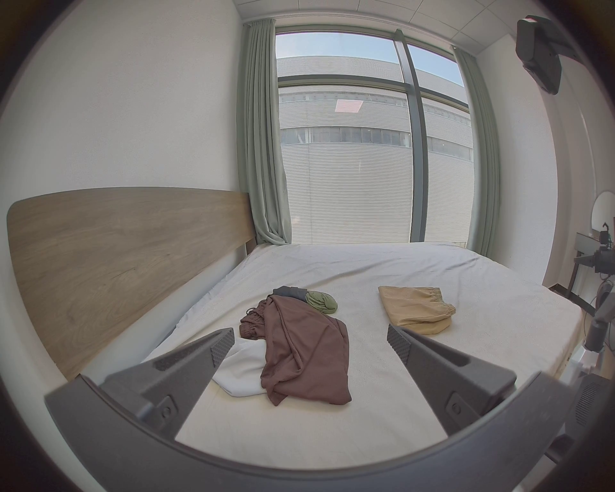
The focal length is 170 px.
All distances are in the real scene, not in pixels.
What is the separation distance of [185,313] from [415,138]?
86.24 inches

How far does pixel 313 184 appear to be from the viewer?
1.466 metres

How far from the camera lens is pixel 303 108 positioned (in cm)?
130.1

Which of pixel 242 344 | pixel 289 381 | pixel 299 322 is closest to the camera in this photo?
pixel 289 381

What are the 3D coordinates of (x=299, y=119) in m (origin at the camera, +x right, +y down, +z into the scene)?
(-0.081, -1.198, 1.326)

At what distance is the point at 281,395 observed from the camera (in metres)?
0.267

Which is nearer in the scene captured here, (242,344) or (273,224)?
(242,344)

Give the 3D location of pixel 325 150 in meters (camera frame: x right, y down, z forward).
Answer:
(0.169, -0.891, 1.396)

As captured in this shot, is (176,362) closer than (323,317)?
Yes

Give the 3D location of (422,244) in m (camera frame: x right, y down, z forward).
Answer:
(1.100, -0.021, 1.392)

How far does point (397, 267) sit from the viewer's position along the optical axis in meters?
0.911

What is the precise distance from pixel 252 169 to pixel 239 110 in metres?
0.596

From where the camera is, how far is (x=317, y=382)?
295 mm

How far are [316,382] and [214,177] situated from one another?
3.712ft

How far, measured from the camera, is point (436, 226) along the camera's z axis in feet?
4.777

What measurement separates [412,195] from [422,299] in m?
1.355

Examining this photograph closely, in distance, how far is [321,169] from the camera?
4.712 ft

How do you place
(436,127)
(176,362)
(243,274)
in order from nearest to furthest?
(176,362) → (243,274) → (436,127)

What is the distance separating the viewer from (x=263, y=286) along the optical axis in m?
0.754

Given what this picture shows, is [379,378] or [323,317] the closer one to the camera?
[379,378]

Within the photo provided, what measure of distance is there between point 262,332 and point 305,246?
105.9 centimetres

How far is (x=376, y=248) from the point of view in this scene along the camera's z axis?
4.368 feet

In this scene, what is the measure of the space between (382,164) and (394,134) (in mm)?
359
